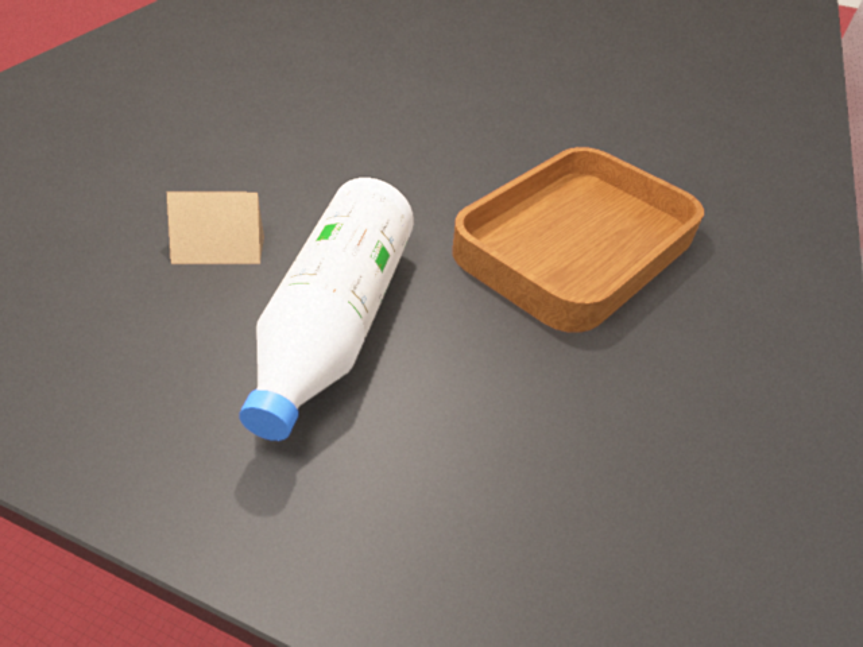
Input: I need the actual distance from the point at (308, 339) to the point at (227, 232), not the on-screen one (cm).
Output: 17.0 cm
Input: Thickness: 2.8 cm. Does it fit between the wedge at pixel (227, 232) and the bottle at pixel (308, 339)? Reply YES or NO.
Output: YES
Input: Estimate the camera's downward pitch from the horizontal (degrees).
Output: 46 degrees
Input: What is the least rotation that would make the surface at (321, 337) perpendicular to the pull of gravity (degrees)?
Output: 43 degrees
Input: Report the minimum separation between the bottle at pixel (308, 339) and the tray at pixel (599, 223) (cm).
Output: 3.4 cm
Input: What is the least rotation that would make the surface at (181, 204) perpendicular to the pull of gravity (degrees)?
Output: 53 degrees
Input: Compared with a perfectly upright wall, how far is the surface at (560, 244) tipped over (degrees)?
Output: 90 degrees
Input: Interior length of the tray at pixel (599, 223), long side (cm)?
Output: 18.3 cm
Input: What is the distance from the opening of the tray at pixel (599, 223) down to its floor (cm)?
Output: 2.4 cm
